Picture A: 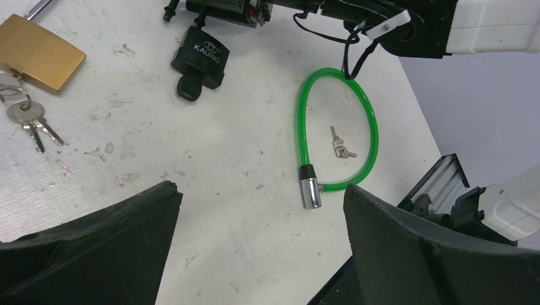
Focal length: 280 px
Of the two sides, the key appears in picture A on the left.
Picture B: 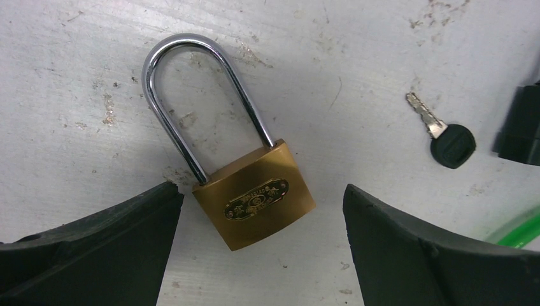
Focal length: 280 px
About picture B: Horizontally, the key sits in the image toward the right.
